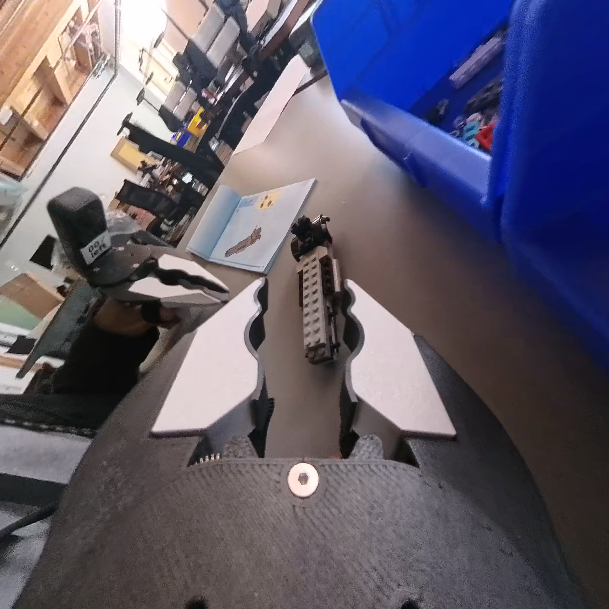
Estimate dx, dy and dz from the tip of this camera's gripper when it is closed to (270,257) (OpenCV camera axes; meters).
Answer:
(-0.038, -0.039, 0.137)

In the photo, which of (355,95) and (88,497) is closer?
(88,497)

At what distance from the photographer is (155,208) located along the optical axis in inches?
125.78

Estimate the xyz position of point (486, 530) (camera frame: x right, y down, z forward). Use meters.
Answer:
(0.032, 0.040, 0.045)

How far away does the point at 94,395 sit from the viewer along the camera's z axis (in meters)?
0.346

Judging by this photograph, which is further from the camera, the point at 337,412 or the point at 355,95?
the point at 355,95

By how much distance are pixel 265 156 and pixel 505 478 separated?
0.521m

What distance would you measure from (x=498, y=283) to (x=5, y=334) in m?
7.442

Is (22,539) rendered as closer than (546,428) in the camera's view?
No

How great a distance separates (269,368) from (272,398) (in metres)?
0.026

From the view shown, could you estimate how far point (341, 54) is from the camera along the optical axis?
20.2 cm

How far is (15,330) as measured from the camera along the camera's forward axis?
486.9cm

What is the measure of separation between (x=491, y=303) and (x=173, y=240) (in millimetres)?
5146

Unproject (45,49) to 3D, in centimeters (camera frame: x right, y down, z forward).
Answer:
(-401.0, -395.1, 395.6)

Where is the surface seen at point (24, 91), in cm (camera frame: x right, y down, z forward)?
(-493.8, -375.9, 450.2)

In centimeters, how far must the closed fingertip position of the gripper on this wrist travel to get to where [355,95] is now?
16.5

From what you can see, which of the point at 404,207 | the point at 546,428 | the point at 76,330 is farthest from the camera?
the point at 76,330

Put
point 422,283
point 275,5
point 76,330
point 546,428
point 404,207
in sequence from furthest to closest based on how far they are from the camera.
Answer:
point 76,330, point 275,5, point 404,207, point 422,283, point 546,428

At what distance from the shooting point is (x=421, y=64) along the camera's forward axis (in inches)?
8.26

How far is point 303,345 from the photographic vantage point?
0.198 m

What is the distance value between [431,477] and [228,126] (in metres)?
1.422

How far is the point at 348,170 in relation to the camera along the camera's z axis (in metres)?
0.259

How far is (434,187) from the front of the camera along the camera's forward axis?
13.4cm

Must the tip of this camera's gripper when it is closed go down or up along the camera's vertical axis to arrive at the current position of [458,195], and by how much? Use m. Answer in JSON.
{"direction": "up", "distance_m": 0.032}

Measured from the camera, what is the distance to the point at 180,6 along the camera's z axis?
11.443 ft

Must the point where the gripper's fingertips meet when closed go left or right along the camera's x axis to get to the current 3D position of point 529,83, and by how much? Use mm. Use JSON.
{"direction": "right", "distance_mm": 49}
